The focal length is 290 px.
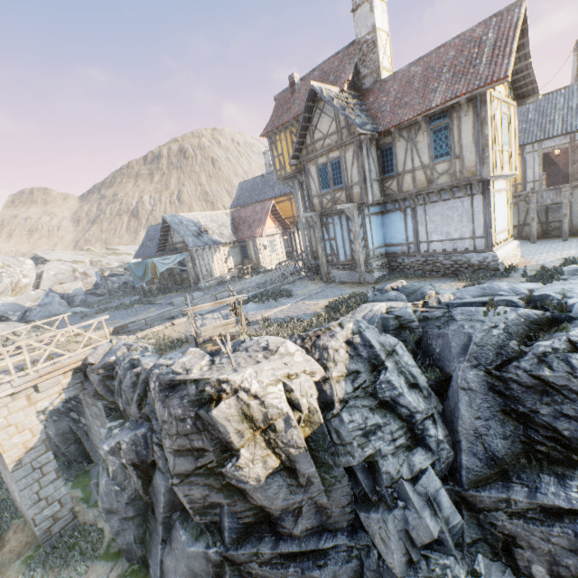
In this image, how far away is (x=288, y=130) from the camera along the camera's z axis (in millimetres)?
18562

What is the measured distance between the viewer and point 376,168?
14.0 meters

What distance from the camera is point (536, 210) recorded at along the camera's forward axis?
17000 millimetres

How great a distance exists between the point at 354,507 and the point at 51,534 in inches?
445

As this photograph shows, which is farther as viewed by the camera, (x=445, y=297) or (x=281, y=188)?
(x=281, y=188)

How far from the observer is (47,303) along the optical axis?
24219 mm

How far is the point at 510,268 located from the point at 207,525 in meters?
14.6

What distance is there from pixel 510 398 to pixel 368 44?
1740 cm

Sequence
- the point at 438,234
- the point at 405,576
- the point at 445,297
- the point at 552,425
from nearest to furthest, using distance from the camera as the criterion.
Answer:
the point at 405,576
the point at 552,425
the point at 445,297
the point at 438,234

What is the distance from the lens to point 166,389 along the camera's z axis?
7848 millimetres

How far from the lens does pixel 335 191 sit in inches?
597

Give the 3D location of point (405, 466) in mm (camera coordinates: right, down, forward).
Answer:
(2696, 4123, 6715)

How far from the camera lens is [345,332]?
8289mm

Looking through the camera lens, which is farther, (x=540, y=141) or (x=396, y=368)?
(x=540, y=141)

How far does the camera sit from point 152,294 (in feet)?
83.3

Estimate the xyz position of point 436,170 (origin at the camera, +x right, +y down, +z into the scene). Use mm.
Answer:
(6311, -5076, 12352)

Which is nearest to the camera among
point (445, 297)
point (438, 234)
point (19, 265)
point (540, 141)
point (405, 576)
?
point (405, 576)

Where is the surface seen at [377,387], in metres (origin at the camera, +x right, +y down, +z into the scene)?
(2.30, 2.55, 7.46)

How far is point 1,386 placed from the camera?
9.33 m

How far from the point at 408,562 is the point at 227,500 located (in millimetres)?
4432

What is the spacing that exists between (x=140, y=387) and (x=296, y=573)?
6446 mm

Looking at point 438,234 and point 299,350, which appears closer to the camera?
point 299,350

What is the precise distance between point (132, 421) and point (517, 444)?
445 inches
